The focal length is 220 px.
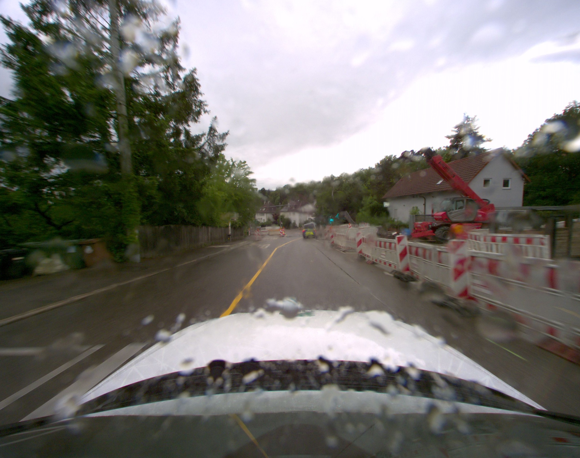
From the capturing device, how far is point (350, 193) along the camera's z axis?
5028cm

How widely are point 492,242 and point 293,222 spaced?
67.3 meters

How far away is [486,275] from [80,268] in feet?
39.4

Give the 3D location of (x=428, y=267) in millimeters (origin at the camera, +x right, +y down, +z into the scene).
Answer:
(3146, 921, 5066)

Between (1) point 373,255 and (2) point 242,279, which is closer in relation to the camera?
(2) point 242,279

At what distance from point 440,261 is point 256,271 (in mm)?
5702

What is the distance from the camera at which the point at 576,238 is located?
12.1 meters

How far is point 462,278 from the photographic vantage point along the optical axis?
386 centimetres

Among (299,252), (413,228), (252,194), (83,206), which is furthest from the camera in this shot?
(252,194)

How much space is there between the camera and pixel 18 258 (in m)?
6.78

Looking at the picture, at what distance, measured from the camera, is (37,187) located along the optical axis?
7.87 meters

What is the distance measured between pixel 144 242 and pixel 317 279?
895cm

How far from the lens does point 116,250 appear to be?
29.4 ft

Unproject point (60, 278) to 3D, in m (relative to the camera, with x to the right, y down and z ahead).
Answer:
(-7.01, 1.52, 6.53)

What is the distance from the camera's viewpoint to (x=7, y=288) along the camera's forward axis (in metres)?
5.78

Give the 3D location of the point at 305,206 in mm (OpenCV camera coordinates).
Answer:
(4092, -7625, 78631)

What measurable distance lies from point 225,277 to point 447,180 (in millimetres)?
16786

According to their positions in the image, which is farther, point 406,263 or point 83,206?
point 83,206

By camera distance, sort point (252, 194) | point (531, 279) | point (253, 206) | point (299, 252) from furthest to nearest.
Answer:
point (253, 206) → point (252, 194) → point (299, 252) → point (531, 279)

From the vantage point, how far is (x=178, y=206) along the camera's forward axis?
443 inches

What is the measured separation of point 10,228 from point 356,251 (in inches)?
573

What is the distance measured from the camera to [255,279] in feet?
21.7
